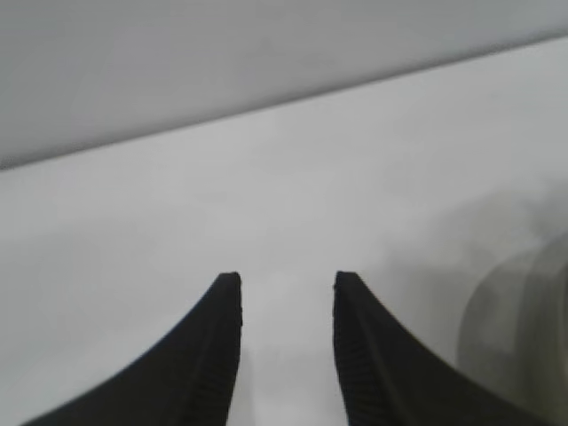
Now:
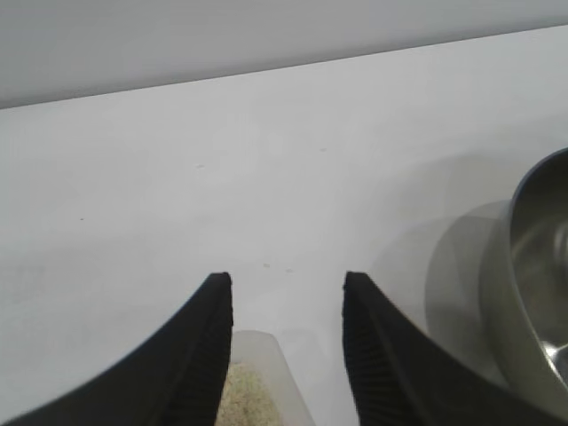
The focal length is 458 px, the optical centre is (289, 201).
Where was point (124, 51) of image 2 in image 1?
[104, 86]
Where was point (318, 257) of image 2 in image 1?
hidden
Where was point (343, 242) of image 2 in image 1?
hidden
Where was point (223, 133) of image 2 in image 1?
[223, 169]
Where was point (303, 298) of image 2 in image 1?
[326, 365]
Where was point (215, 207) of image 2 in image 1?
[220, 260]
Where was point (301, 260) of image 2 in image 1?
[321, 318]
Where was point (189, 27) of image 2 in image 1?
[176, 53]
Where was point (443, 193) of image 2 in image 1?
[475, 223]
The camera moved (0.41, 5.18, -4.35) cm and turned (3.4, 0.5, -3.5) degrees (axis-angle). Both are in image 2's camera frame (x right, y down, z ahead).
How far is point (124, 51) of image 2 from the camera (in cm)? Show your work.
Same point in image 1: (104, 86)
Lens distortion: small
Without the rotation = (104, 86) rotated by (-3.4, -0.5, 3.5) degrees = (108, 103)
Parallax in y = 103 − 51 = 52 px
Pixels from centre = 103 − 201 = -98 px
Depth = (focal length × move down − pixels from centre × move ahead) / parallax = (458 × 5.18 − (-98) × (-4.35)) / 52 = (2372.44 − 426.3) / 52 = 1946.14 / 52 = 37.4 cm
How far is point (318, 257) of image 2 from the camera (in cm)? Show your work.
Same point in image 1: hidden, so can't triangulate
Depth ≈ 34.3 cm
